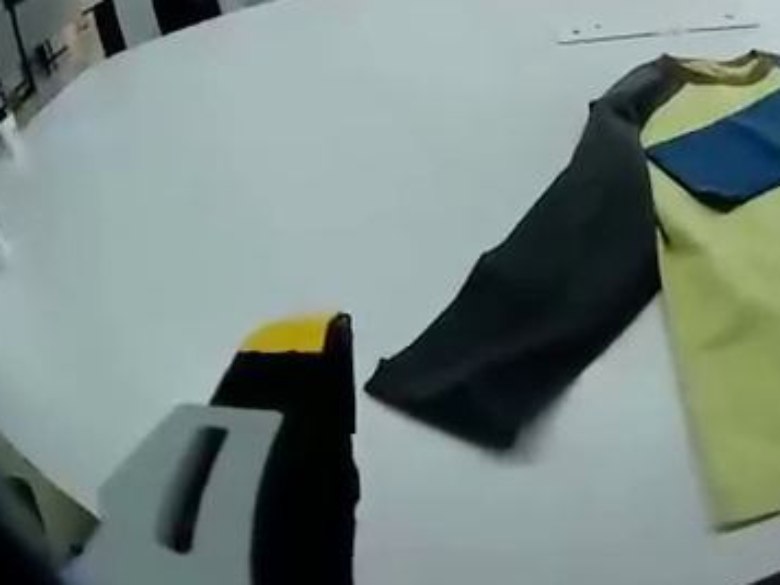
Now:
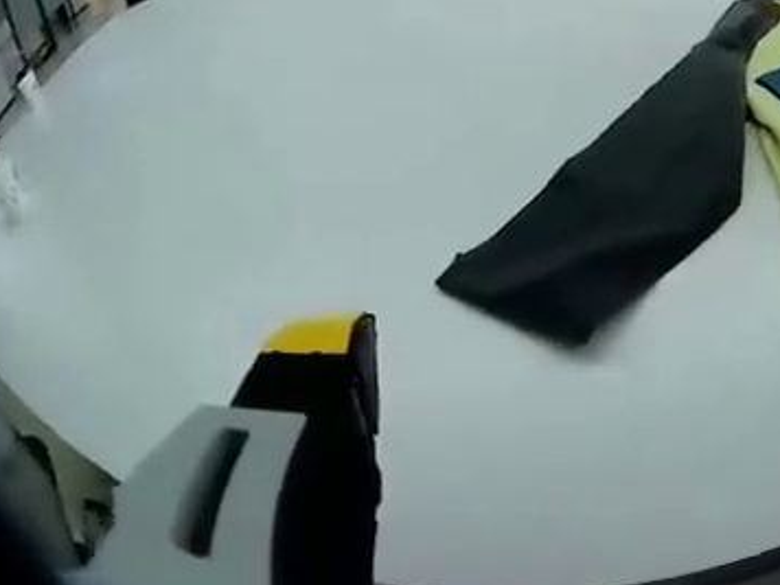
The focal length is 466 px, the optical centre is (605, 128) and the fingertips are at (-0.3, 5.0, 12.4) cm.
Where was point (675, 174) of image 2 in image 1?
[584, 261]
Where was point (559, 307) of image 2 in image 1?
[483, 412]
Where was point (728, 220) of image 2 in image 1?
[646, 303]
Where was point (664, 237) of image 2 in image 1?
[584, 328]
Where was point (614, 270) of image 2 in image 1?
[536, 367]
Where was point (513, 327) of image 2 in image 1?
[441, 431]
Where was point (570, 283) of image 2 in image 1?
[490, 387]
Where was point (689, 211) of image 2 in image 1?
[601, 299]
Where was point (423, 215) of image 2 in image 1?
[365, 293]
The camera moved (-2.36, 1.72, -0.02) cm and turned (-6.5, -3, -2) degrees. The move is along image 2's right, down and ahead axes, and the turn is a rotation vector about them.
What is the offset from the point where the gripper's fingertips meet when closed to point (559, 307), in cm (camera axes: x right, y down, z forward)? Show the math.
Same point in image 1: (483, 412)
Lens distortion: too large to triangulate
Depth by eye ≈ 21.7 cm
Right of the camera ≈ -2.3 cm
Down from the camera ≈ 8.8 cm
From the fingertips = (right, down, depth) − fingertips = (-2.3, 8.8, 21.7) − (-0.3, 5.0, 12.4) = (-2.0, 3.8, 9.3) cm
Between the fingers? no
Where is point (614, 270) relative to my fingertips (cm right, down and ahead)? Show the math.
Same point in image 1: (536, 367)
Lens distortion: too large to triangulate
Depth by eye ≈ 23.5 cm
Right of the camera ≈ 0.5 cm
Down from the camera ≈ 7.4 cm
From the fingertips = (right, down, depth) − fingertips = (0.5, 7.4, 23.5) − (-0.3, 5.0, 12.4) = (0.8, 2.4, 11.1) cm
Between the fingers? no
